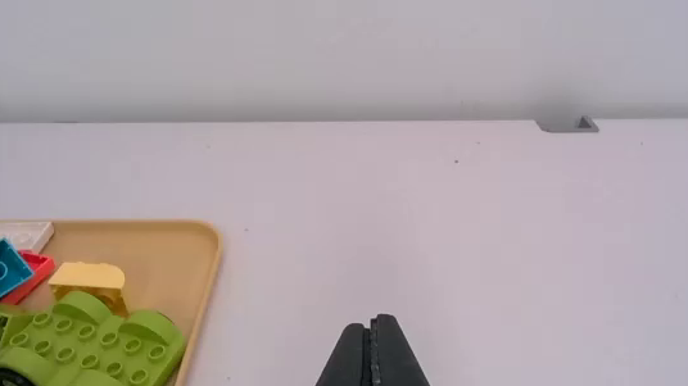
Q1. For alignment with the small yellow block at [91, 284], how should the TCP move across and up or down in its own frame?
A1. 172 millimeters to the left / 129 millimeters down

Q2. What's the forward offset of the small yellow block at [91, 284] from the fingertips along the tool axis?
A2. ~175 millimeters

